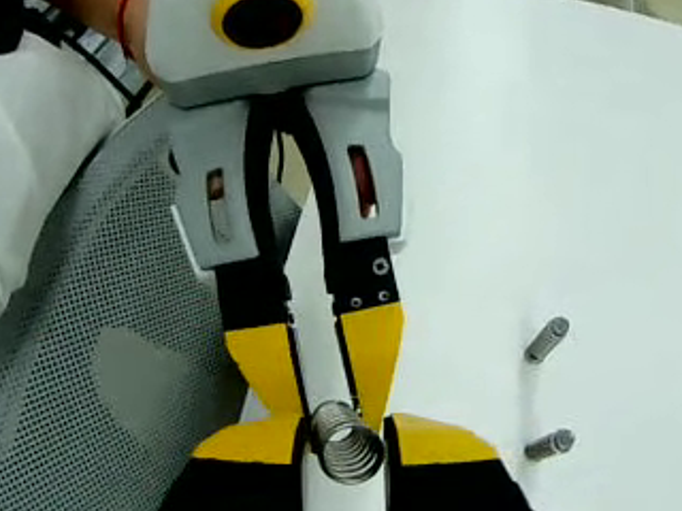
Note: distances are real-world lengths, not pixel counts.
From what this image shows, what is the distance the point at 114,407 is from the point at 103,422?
0.014 metres

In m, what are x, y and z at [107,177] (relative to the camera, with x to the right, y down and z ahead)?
(-0.158, -0.049, 0.272)

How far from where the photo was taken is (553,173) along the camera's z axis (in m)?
0.406

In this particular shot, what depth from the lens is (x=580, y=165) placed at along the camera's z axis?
41.0 centimetres

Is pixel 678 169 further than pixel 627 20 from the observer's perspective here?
No

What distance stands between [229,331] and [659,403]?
333 mm

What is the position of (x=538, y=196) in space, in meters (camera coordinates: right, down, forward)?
(0.186, -0.052, 0.393)

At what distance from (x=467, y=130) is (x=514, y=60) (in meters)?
0.163

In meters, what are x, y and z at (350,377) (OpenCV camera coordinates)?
(0.003, 0.040, 0.142)

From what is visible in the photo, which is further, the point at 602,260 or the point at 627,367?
the point at 602,260

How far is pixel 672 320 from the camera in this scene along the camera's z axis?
1.025 feet

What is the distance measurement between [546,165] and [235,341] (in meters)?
0.382

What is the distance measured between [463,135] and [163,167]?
298 millimetres

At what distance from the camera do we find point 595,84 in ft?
1.571

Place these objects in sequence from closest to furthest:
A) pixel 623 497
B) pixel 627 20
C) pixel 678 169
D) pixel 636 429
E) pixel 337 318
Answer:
pixel 337 318, pixel 623 497, pixel 636 429, pixel 678 169, pixel 627 20

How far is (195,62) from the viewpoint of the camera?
0.125m

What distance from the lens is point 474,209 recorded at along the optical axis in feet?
1.285

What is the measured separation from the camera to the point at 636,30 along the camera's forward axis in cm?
54.9

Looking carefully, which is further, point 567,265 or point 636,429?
point 567,265

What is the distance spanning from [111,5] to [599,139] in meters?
0.475

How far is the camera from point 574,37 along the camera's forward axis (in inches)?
21.18

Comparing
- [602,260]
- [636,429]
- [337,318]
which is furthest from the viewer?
[602,260]

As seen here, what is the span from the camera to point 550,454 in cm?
24.3
